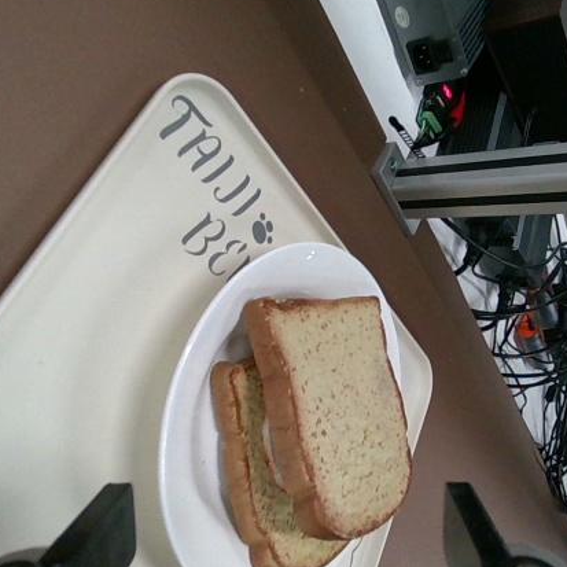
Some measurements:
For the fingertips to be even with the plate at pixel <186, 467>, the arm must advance 5in.
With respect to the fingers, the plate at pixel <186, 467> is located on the left.
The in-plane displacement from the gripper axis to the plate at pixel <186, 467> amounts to 3in left and 2in down.
